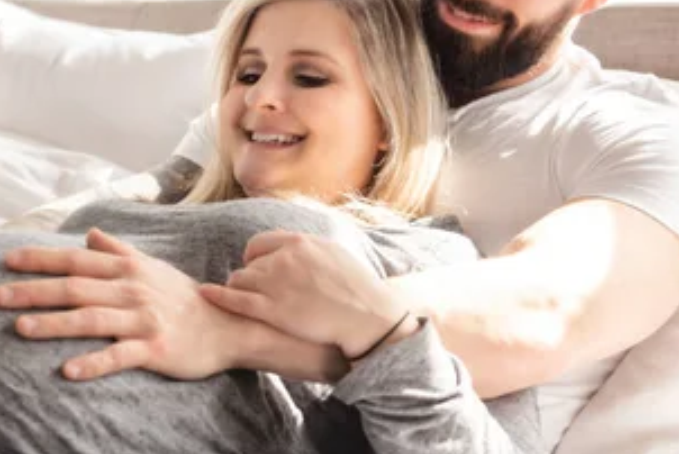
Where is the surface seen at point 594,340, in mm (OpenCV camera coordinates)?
(239, 107, 1517)

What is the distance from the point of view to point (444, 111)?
1.74 m

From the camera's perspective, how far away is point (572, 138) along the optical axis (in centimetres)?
170

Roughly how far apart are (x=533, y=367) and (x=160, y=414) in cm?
38

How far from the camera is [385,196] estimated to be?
5.32ft

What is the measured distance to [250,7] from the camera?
1.70 m

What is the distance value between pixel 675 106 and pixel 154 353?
79cm

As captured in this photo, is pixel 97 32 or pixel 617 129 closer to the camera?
pixel 617 129

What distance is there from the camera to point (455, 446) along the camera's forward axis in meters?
1.23

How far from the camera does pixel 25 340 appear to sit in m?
1.20

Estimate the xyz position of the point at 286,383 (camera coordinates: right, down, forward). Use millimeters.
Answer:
(-45, 133, 1349)

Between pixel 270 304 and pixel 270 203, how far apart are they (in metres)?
0.18

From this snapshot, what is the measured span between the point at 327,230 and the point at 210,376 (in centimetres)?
20

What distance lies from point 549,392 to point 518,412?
28 cm

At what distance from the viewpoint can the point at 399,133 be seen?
1.64m

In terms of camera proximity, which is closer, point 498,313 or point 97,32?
point 498,313

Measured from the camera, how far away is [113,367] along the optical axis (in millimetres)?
1195

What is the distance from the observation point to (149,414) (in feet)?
3.97

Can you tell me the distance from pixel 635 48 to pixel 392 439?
3.11ft

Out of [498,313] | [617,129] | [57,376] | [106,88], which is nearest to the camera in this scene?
[57,376]

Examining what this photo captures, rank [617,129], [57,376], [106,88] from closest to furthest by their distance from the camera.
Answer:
[57,376], [617,129], [106,88]

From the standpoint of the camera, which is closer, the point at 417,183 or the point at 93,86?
the point at 417,183

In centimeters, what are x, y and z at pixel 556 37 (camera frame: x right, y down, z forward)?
(25, -22, 185)
